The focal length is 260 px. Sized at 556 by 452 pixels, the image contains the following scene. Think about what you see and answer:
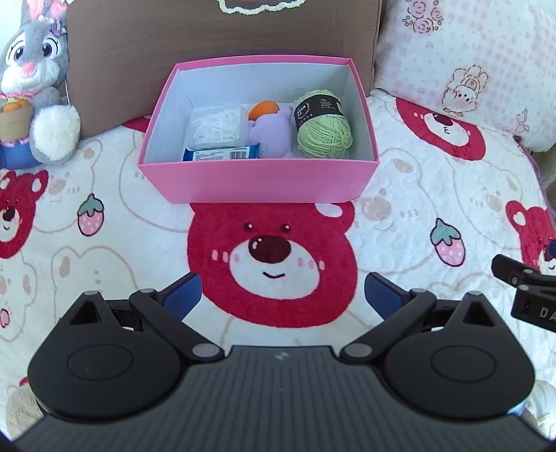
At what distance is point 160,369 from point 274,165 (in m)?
0.244

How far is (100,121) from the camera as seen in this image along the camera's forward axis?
397 mm

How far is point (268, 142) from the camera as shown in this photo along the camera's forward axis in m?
0.366

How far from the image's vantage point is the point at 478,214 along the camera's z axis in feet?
1.166

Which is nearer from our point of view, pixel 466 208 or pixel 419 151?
pixel 466 208

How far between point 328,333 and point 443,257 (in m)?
0.207

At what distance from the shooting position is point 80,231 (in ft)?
1.107

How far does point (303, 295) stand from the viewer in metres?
0.311

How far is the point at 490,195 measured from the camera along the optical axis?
372 millimetres

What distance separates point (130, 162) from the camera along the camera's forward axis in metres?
0.393

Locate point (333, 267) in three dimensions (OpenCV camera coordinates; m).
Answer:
(0.069, 0.069, 0.326)

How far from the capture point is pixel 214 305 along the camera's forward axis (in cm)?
30.1

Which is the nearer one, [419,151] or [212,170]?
[212,170]

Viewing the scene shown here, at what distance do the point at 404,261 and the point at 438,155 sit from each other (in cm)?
22.2

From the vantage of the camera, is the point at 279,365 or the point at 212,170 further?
the point at 212,170

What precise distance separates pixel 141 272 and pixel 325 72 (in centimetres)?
41.0

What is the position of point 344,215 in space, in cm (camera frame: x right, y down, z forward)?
(9.0, 0.1, 35.9)
